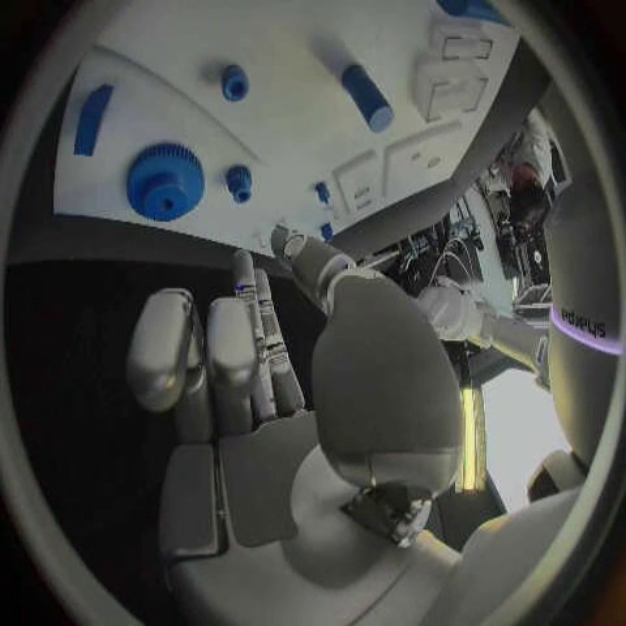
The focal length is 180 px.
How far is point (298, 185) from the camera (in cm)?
17.6
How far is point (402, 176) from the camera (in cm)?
20.6
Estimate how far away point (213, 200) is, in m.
0.142
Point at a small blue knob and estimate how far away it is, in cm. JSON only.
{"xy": [238, 179], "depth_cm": 11.9}
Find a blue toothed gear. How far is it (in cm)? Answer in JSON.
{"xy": [166, 181], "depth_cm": 8.1}
